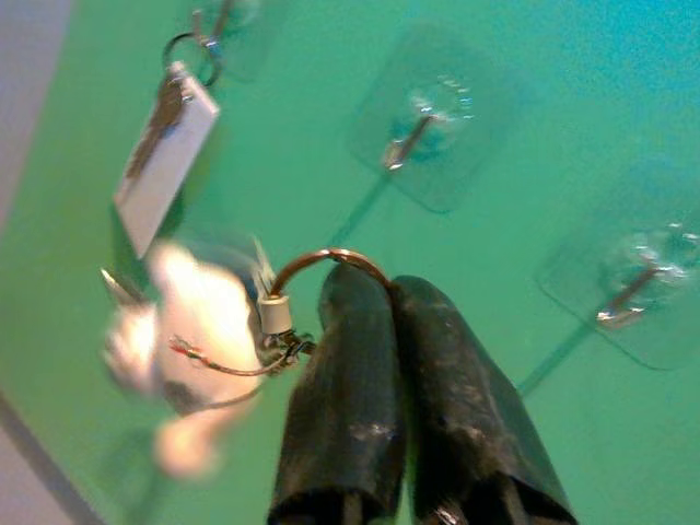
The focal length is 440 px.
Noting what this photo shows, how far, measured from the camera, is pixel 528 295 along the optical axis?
195 millimetres

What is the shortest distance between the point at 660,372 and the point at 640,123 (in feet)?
0.331

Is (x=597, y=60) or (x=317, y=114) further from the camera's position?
(x=317, y=114)

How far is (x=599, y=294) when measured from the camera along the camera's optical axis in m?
0.185

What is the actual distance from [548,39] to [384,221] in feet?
0.339

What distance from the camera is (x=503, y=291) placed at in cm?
19.9

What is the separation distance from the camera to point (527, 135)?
188 mm

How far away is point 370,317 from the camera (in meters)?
0.073

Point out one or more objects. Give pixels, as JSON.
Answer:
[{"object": "key ring", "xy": [323, 261]}, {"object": "white plush charm", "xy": [191, 329]}]

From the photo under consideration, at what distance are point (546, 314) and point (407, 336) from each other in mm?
143

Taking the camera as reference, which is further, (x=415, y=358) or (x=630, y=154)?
(x=630, y=154)

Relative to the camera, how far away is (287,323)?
0.358 ft

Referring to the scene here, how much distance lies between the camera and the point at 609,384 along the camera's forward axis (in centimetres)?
18.7

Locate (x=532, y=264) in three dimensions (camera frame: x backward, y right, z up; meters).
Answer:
(-0.193, 0.081, -0.003)

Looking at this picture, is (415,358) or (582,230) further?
(582,230)

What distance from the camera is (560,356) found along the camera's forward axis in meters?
0.193

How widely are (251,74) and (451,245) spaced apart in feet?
0.450

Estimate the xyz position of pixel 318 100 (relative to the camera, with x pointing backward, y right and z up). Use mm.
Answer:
(-221, -15, 79)
